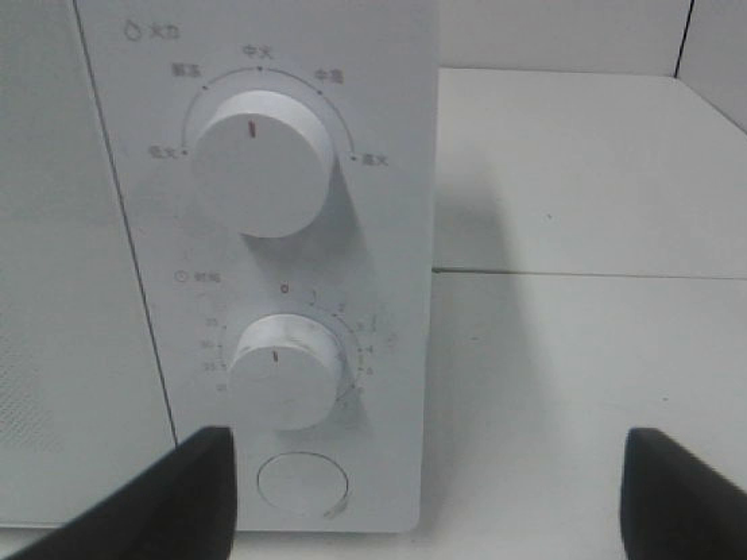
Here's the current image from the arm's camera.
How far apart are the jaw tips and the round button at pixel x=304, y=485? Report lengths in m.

Close to 0.164m.

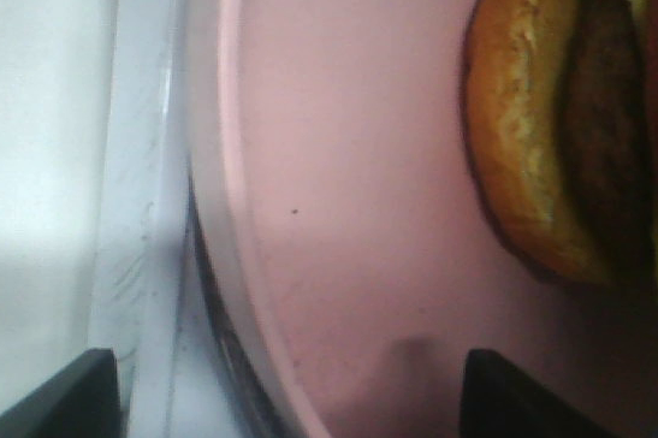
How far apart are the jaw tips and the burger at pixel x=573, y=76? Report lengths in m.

Close to 0.106m.

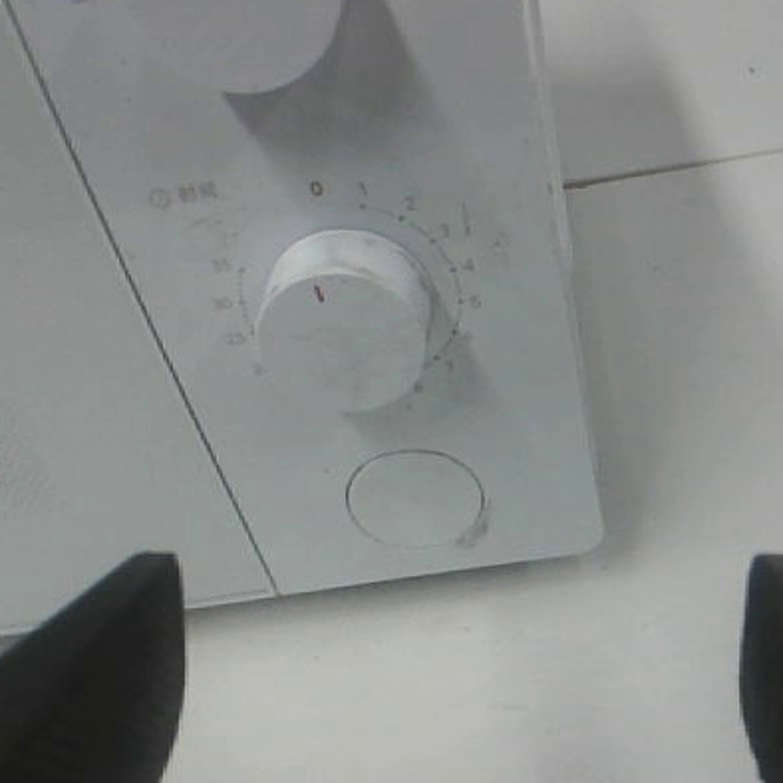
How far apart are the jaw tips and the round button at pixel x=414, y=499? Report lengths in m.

Close to 0.137m.

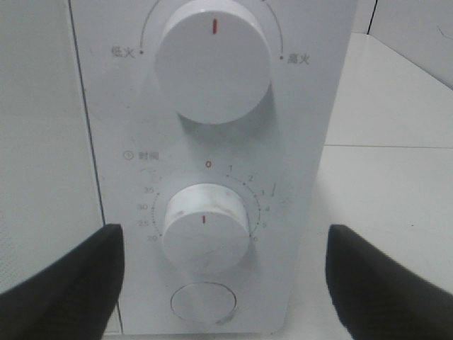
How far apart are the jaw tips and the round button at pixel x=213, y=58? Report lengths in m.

Close to 0.063m.

